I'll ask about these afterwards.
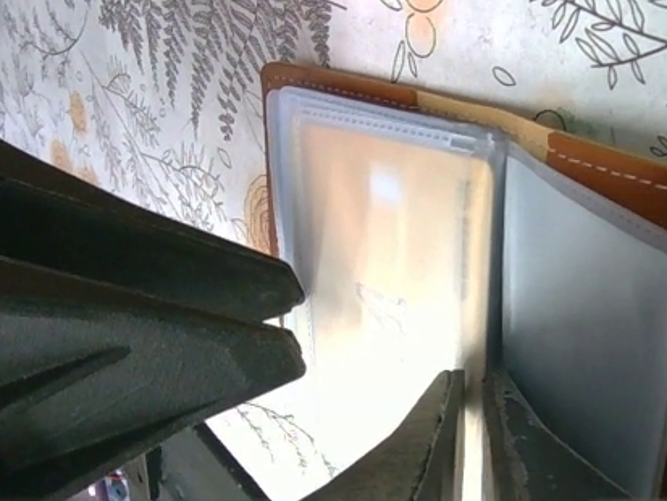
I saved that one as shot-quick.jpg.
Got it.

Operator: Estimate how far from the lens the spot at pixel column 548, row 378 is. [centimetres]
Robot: 12.6 cm
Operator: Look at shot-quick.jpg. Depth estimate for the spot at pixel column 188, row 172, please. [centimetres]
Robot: 26.7 cm
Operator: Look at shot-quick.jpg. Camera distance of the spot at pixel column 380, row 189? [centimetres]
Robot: 16.3 cm
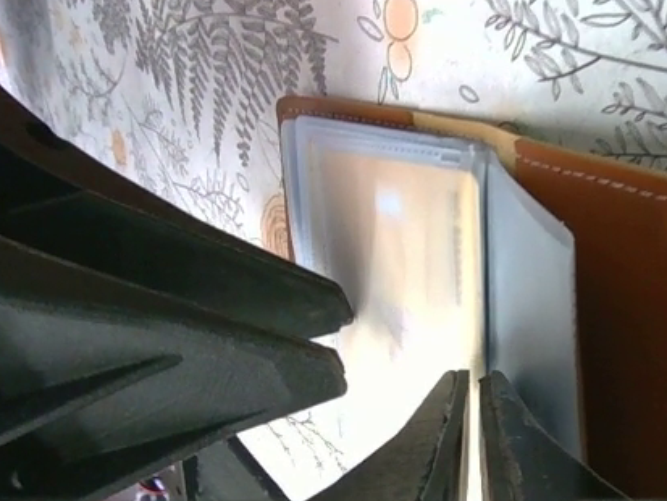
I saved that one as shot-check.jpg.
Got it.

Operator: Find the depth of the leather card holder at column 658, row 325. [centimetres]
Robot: 10.9 cm
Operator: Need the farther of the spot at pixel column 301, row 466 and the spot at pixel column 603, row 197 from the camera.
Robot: the spot at pixel column 301, row 466
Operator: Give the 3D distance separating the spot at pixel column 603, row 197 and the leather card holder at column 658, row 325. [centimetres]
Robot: 2.4 cm
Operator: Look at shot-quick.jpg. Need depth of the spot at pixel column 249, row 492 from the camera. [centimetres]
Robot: 29.4 cm
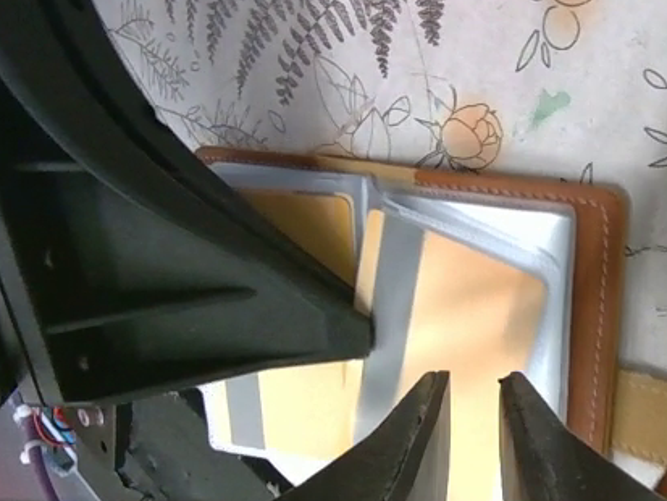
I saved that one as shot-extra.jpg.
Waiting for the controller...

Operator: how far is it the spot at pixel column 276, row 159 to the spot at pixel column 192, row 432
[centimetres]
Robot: 14.4 cm
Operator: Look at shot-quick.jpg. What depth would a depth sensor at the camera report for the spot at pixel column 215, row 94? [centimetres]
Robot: 23.6 cm
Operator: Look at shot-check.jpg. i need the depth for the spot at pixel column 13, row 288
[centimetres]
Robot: 13.8 cm
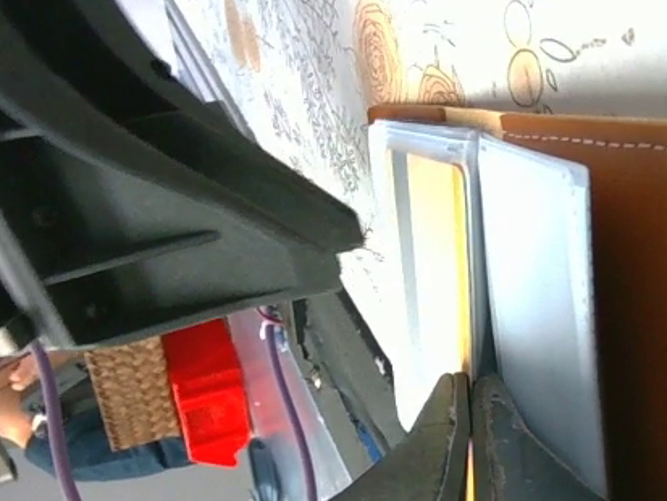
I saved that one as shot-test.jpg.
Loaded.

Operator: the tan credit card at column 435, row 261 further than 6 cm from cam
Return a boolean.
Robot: true
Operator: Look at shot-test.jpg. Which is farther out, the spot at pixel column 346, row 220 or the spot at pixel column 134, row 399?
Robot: the spot at pixel column 134, row 399
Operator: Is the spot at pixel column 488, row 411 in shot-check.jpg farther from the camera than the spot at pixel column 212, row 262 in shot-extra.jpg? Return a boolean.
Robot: false
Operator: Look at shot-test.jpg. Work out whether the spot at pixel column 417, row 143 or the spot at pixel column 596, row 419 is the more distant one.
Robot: the spot at pixel column 417, row 143
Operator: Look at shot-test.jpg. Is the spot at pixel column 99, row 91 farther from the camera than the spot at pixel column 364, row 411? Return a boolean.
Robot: false
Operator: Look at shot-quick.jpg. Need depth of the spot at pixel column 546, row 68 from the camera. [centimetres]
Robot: 12.4 cm
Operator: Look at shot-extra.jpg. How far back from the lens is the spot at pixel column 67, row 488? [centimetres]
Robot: 44.9 cm
